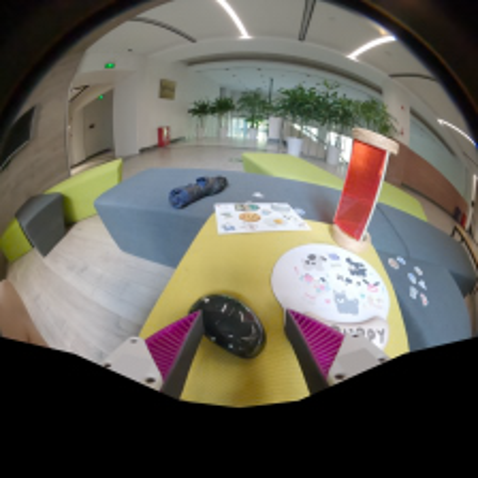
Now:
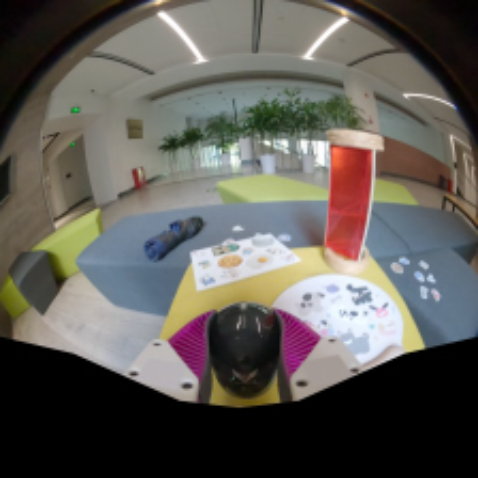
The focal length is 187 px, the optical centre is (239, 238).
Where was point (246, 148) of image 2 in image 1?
[275, 127]
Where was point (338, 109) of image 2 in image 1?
[372, 113]
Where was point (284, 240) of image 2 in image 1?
[299, 212]
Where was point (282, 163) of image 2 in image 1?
[308, 149]
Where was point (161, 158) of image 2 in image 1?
[188, 121]
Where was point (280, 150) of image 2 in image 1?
[308, 136]
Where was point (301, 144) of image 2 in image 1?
[330, 135]
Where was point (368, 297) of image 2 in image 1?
[362, 272]
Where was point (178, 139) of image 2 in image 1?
[209, 106]
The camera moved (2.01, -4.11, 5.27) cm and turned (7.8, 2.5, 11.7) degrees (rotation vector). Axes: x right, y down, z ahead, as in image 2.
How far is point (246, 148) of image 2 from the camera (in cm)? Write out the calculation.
In image 1: (275, 127)
Lens distortion: too large to triangulate
Estimated depth ≈ 507.4 cm
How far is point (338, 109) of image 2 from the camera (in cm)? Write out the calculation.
In image 1: (372, 113)
Lens distortion: too large to triangulate
Estimated depth ≈ 303.2 cm
